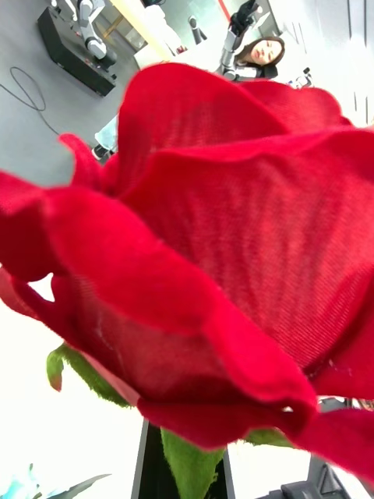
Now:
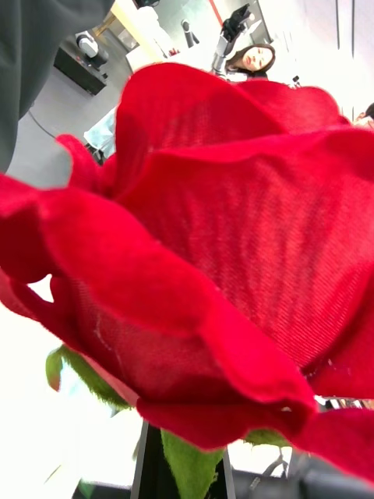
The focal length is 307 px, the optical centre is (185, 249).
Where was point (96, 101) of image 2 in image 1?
[105, 102]
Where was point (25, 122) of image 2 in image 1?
[36, 124]
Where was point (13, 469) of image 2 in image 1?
[33, 465]
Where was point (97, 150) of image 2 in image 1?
[108, 151]
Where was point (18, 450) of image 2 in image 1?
[37, 446]
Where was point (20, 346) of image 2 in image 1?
[37, 345]
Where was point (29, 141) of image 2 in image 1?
[41, 144]
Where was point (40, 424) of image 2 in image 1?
[58, 421]
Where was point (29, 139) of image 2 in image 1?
[42, 142]
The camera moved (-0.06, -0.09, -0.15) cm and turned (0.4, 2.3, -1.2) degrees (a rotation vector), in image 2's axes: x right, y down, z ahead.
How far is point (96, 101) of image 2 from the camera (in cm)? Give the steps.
Match in image 1: (105, 102)
Lens distortion: small
Corrected for the turn = (105, 102) rotated by (-0.4, -2.3, 1.2) degrees = (95, 101)
Disparity in x = 95 − 96 = -1 px, too small to triangulate
Depth ≈ 322.0 cm
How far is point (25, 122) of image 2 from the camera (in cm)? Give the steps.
Match in image 1: (36, 124)
Lens distortion: small
Corrected for the turn = (36, 124) rotated by (-0.4, -2.3, 1.2) degrees = (24, 121)
Disparity in x = 24 − 25 = -1 px, too small to triangulate
Depth ≈ 200.6 cm
